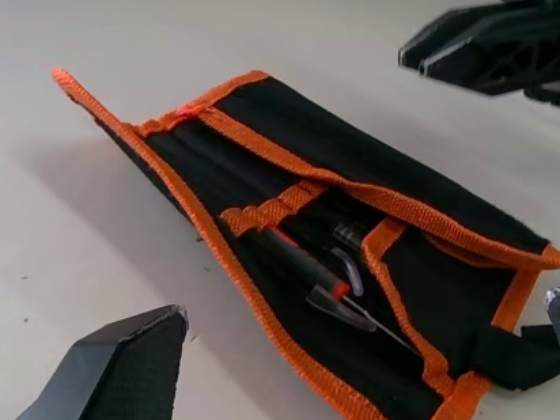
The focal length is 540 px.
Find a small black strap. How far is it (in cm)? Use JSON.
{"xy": [523, 362], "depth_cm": 18.2}
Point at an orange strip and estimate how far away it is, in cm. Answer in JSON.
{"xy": [415, 212], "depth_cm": 21.5}
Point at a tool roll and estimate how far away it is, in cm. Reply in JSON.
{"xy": [385, 277], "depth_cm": 19.0}
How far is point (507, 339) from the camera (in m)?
0.19
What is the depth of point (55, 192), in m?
0.19
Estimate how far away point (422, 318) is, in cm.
18.7
